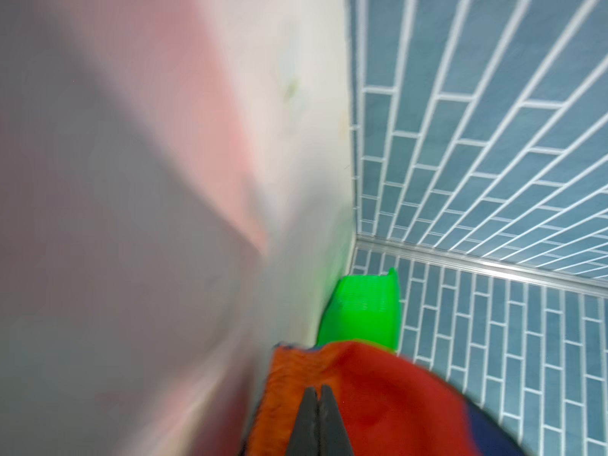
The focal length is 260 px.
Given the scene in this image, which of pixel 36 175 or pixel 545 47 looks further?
pixel 545 47

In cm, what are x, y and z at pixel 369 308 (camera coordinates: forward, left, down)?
(36.8, -9.8, 11.3)

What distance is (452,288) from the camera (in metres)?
0.657

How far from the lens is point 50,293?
0.154 ft

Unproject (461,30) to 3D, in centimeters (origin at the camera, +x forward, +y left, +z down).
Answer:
(21.6, -13.2, -15.3)

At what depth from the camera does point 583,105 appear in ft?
0.782

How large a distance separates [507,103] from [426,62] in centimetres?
9.7

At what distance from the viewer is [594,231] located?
40.9cm

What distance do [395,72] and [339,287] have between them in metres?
0.303

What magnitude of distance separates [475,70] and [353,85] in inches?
4.77

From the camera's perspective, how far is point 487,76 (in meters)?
0.243

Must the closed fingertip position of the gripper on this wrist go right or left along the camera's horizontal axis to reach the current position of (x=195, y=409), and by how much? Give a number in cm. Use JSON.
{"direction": "left", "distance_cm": 4.5}

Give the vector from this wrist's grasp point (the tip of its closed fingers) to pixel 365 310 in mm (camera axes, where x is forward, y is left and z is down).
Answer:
(274, -86, 57)

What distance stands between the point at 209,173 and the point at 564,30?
11.13 inches

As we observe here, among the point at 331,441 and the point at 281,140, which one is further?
the point at 281,140

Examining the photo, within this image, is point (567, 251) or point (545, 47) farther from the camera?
point (567, 251)

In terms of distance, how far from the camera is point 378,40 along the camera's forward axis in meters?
0.246

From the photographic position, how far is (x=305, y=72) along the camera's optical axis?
0.142 metres

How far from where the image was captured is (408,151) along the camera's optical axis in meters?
0.372

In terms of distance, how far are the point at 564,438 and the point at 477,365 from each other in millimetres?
224

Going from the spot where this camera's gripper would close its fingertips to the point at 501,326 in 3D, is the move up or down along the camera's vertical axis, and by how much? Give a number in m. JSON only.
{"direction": "down", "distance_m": 0.180}

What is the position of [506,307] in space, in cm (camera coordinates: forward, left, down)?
(62.4, -52.7, 19.3)

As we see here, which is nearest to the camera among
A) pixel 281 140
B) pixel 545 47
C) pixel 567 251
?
pixel 281 140

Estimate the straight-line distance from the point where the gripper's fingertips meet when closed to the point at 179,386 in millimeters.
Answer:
47

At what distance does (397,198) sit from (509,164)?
191 mm

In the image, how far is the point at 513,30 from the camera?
20.4cm

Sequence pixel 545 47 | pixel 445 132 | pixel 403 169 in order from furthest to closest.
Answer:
pixel 403 169, pixel 445 132, pixel 545 47
